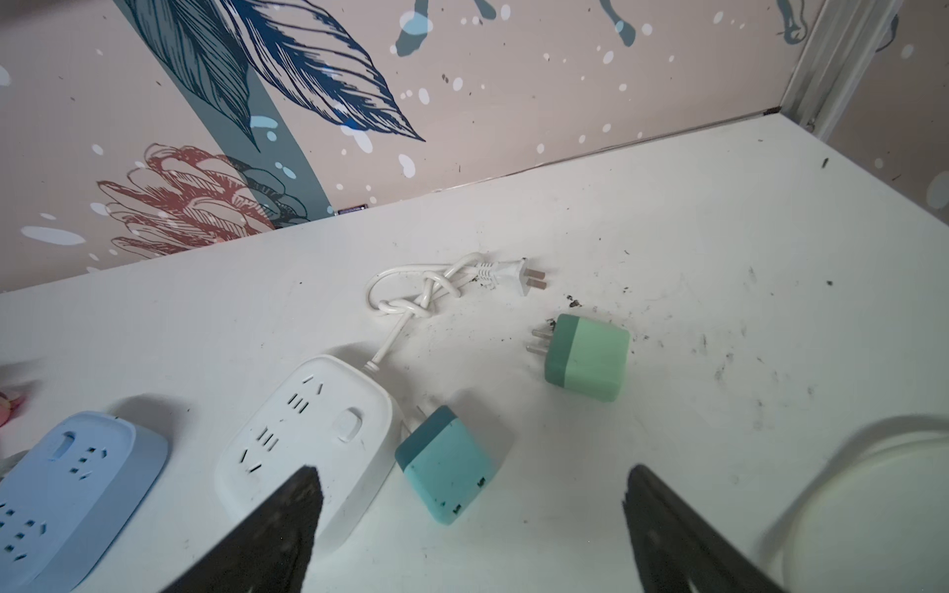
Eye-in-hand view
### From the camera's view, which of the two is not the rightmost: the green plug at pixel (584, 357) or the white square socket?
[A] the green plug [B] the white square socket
B

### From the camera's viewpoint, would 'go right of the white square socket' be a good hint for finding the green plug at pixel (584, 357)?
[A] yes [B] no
A

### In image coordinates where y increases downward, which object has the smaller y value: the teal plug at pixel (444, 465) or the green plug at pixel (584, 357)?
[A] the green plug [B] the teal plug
A

